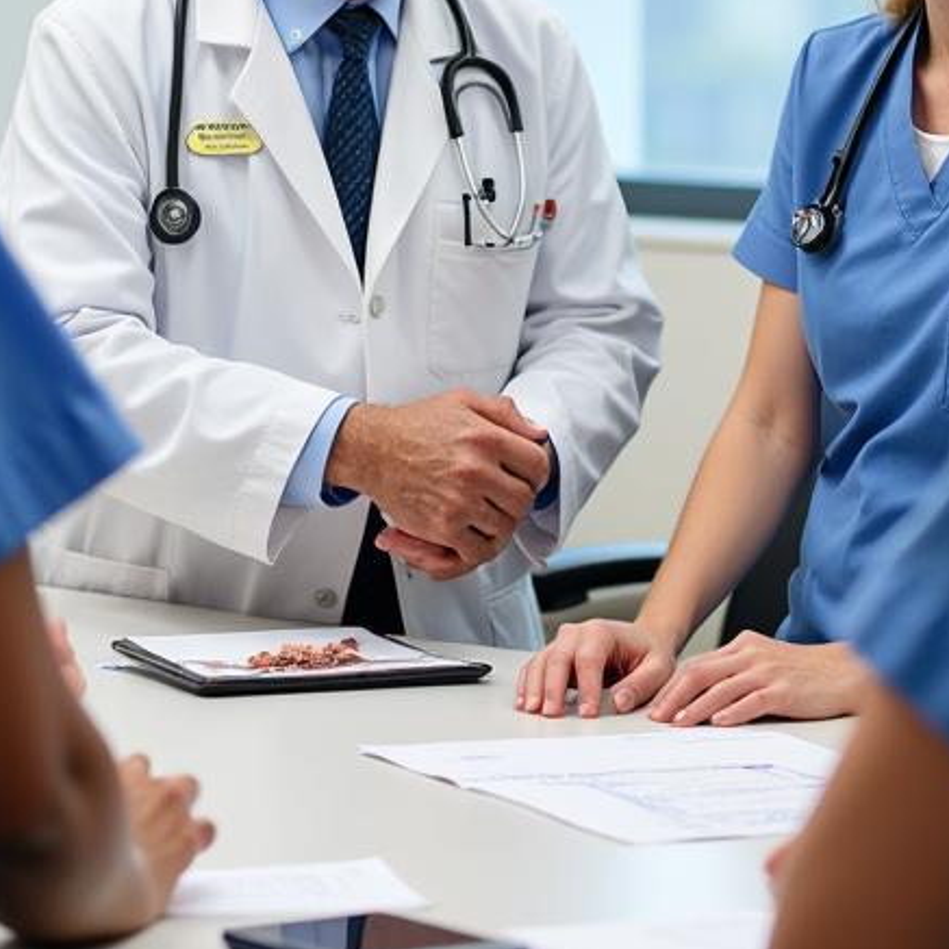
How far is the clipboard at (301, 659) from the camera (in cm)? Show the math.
Opposite edges: (155, 678), (483, 661)
Actual size ≈ 25.0 cm
Size in the image = √((483 - 155)² + (678 - 661)²) = 328 px
Focal length ≈ 3260 px
Depth = focal length × actual size / size in the image = 3260 × 25.0 / 328 = 248.5 cm
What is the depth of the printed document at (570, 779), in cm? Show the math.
Opposite edges: (368, 755), (835, 755)
Actual size ≈ 31.1 cm
Size in the image = 835 - 368 = 467 px
Depth = focal length × actual size / size in the image = 3260 × 31.1 / 467 = 217.1 cm
